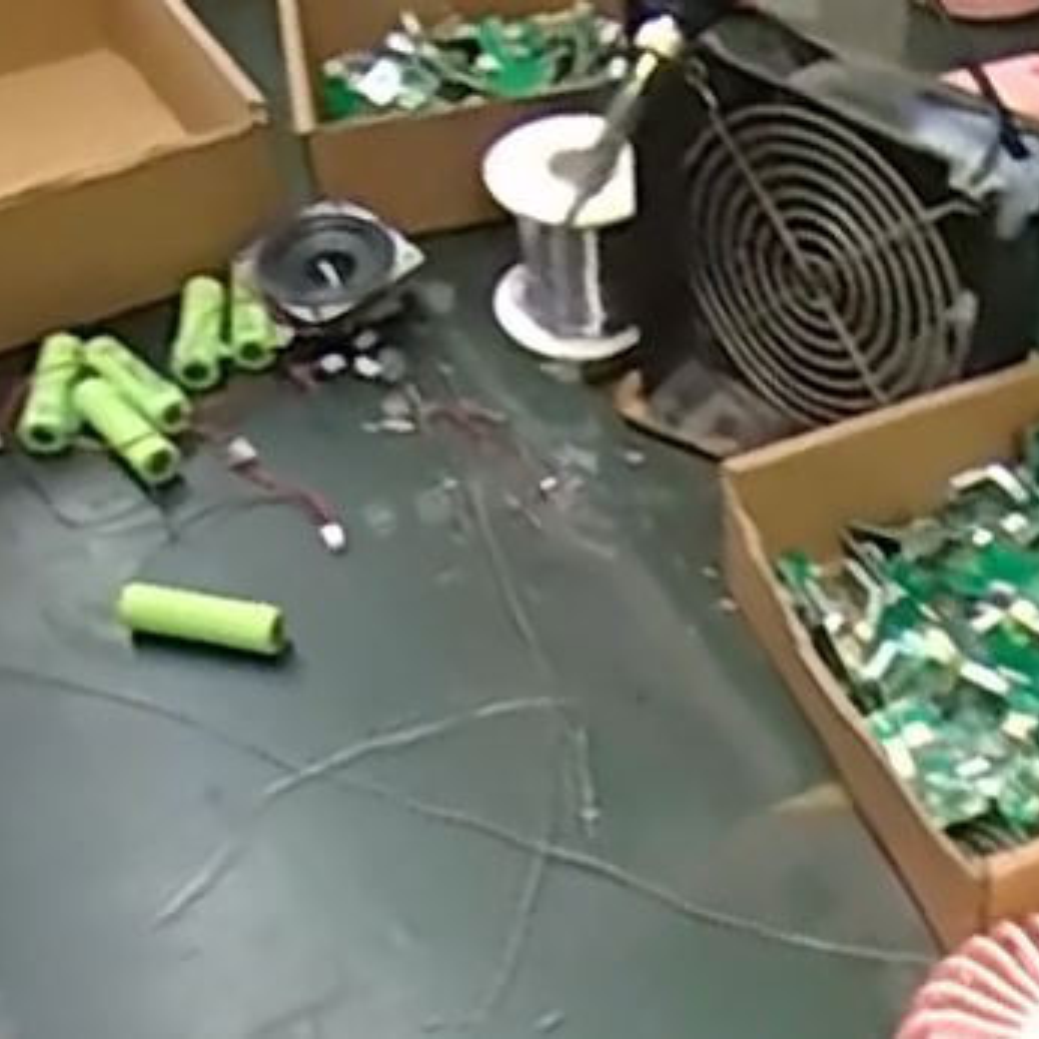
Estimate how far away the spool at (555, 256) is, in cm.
64.0
